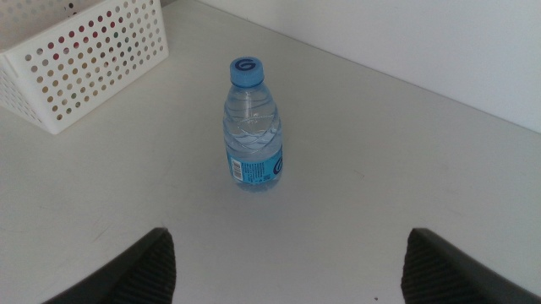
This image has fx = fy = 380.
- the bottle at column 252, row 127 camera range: 14.9 inches
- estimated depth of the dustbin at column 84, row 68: 20.6 inches
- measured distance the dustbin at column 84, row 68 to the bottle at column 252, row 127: 11.3 inches
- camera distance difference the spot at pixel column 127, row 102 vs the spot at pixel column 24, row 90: 5.0 inches
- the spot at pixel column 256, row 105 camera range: 14.6 inches
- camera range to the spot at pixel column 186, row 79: 24.6 inches
